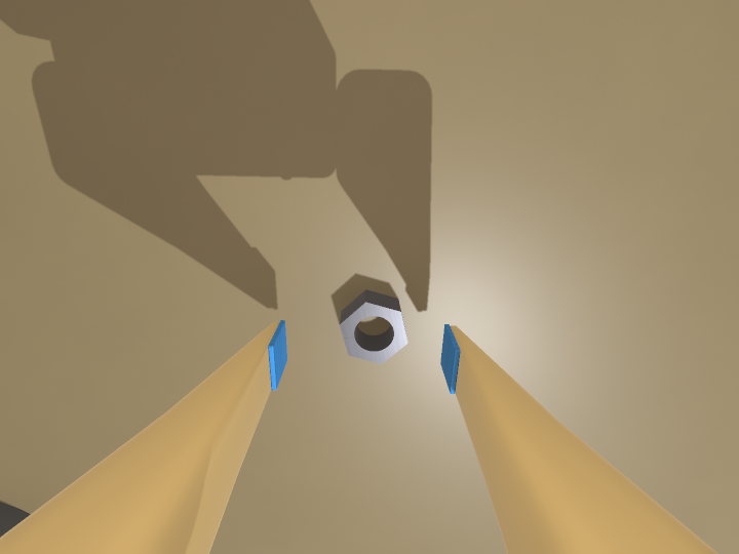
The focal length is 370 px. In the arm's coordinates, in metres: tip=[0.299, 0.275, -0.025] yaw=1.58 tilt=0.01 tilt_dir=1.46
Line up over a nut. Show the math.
Nut: at (368, 343)
Spot straight below the gripper: (364, 316)
Offset right in the picture ≈ 0.002 m
Offset up in the picture ≈ -0.009 m
Picture right, in the arm's axes = (cos(yaw), sin(yaw)) = (cos(1.58), sin(1.58)) = (-0.009, 1.000)
Picture up, in the arm's axes = (-sin(yaw), cos(yaw)) = (-1.000, -0.009)
Move = offset right × picture right + offset up × picture up = 0.002 × (-0.009, 1.000) + (-0.009) × (-1.000, -0.009) = (0.009, 0.002) m
New position = tip + move = (0.299, 0.275) + (0.009, 0.002) = (0.308, 0.277) m
Distance to move = √(0.009² + 0.002²) = 0.009 m
Lined up to begin with (within 0.02 m)? 0.009 < 0.02, so yes
